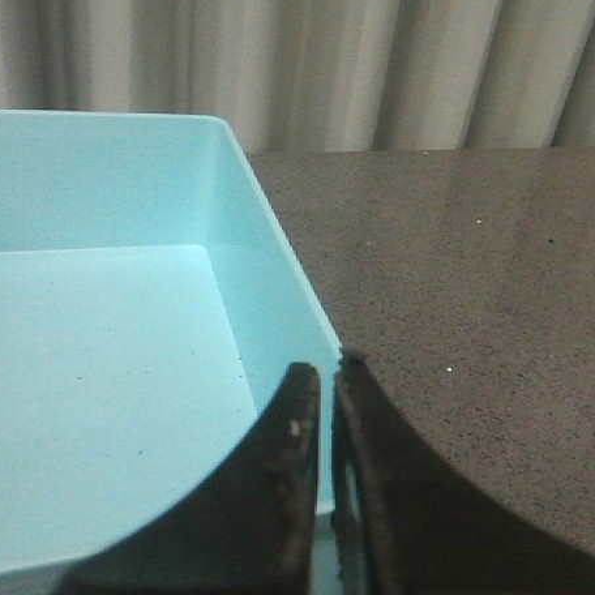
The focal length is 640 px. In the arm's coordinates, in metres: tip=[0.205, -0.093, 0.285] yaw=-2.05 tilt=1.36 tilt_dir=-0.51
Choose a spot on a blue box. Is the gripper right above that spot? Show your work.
Blue box: at (274, 230)
Going straight down, the gripper lands: below the image
Gap right in the image ~ -0.010 m
Gap up in the image ~ 0.188 m
Image right, in the arm's axes = (cos(yaw), sin(yaw)) = (cos(-2.05), sin(-2.05)) = (-0.461, -0.887)
Image up, in the arm's axes = (-sin(yaw), cos(yaw)) = (0.887, -0.461)
Move = gap right * image right + gap up * image up = -0.010 * (-0.461, -0.887) + 0.188 * (0.887, -0.461) = (0.171, -0.078) m
Target = tip + move = (0.205, -0.093) + (0.171, -0.078) = (0.376, -0.171) m
Length of the move = sqrt(0.171**2 + (-0.078)**2) = 0.188 m
Lined up (within 0.02 m)? 0.188 >= 0.02, so no
